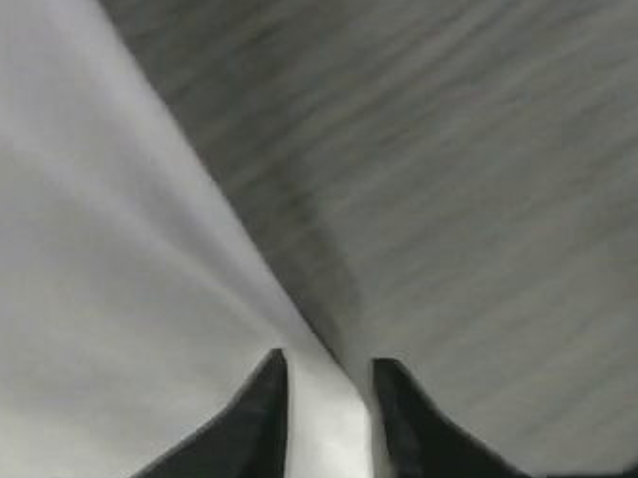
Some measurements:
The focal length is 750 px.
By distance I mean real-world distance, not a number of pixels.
How far is point x=286, y=77 located from point x=311, y=149? Tell me briefly. Answer: Roughly 14 millimeters.
Check: point x=311, y=149 nearer than 90 millimeters to camera? Answer yes or no. Answer: no
what's the real distance point x=67, y=341 to point x=183, y=286
Tell me briefly. Answer: roughly 25 millimeters
What distance is point x=225, y=256 from the camera at? Tell me briefly. Answer: 147 millimeters from the camera.
What depth does the camera see point x=67, y=341 at? Tell me briefly. Answer: Its depth is about 146 millimeters.
Point x=286, y=77 is how far from the camera? Tell me briefly. Answer: Its depth is about 137 millimeters.
